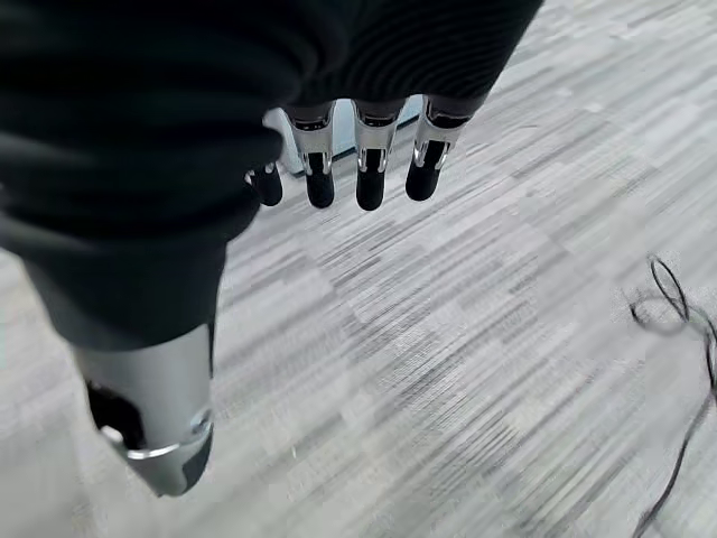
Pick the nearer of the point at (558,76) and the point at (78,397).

point at (78,397)

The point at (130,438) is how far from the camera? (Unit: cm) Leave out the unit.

9.6

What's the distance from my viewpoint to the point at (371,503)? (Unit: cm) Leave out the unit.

55.1

